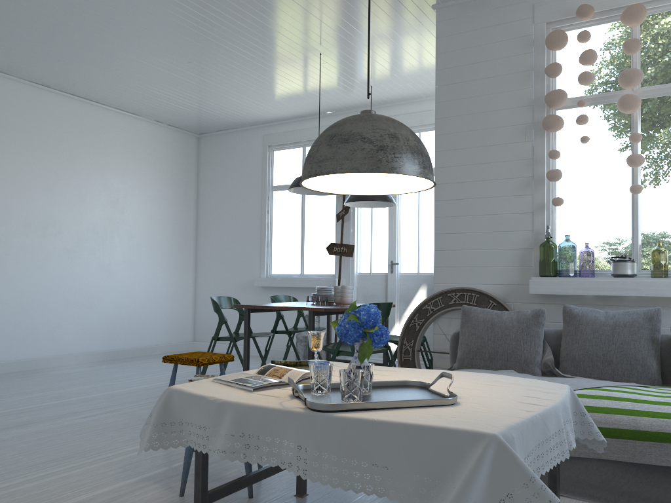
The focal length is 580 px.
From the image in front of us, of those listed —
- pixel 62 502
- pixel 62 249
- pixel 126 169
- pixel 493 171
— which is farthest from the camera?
pixel 126 169

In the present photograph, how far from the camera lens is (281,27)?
18.8 feet

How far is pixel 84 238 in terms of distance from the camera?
8.08 meters

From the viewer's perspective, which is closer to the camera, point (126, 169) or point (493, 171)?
point (493, 171)

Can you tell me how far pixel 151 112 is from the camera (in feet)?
28.6

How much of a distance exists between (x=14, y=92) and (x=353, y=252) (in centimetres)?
478

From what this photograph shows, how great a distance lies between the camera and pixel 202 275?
9820 millimetres

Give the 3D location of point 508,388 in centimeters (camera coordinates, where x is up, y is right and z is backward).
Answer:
(-54, 74, -249)

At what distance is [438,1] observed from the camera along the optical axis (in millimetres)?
5168

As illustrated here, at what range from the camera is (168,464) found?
3645mm

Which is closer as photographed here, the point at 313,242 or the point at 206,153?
the point at 313,242

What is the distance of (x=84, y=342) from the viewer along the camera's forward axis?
8.08m

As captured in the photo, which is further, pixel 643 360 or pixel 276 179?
pixel 276 179

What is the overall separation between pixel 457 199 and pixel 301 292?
4.11 m

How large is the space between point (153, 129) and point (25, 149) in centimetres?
216

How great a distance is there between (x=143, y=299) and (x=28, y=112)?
307 centimetres

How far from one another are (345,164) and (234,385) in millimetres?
1021

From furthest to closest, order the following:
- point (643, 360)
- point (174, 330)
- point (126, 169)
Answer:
point (174, 330) > point (126, 169) > point (643, 360)

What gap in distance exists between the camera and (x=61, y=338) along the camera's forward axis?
25.5 feet

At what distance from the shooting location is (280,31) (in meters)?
5.84

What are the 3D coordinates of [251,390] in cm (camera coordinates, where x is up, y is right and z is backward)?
(-52, -34, -234)

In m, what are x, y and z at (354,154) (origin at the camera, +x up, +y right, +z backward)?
(0.42, 0.07, -2.30)

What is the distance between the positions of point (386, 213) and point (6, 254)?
4908mm
